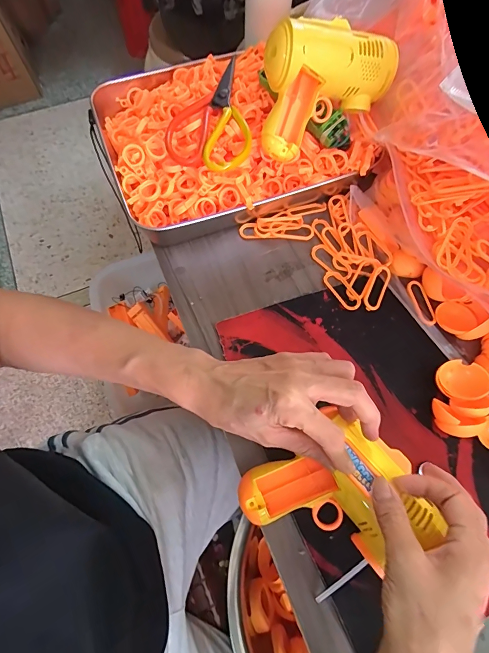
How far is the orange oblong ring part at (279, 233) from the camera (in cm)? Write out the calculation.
Edge pixels: (239, 230), (314, 233)
Real span parallel to the image plane ≈ 9.1 cm
Apparent span = √((314 − 239)² + (233 − 230)²) = 75 px
Focal length ≈ 360 px
Distance = focal length × real span / apparent span = 360 × 9.1 / 75 = 43.7 cm
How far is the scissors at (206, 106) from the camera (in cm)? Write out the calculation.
Edge pixels: (233, 56), (233, 169)
Real span parallel to the image plane ≈ 12.7 cm
Apparent span = 169 − 56 = 113 px
Distance = focal length × real span / apparent span = 360 × 12.7 / 113 = 40.5 cm
